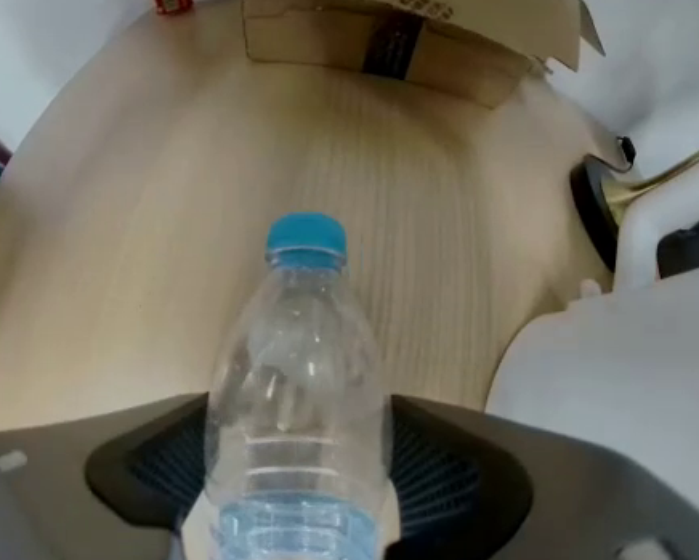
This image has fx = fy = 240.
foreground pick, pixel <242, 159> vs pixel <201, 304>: pixel <201, 304>
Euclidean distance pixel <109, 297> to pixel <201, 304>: 7.7cm
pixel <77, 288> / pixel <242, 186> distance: 15.7cm
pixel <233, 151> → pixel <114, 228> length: 11.5cm
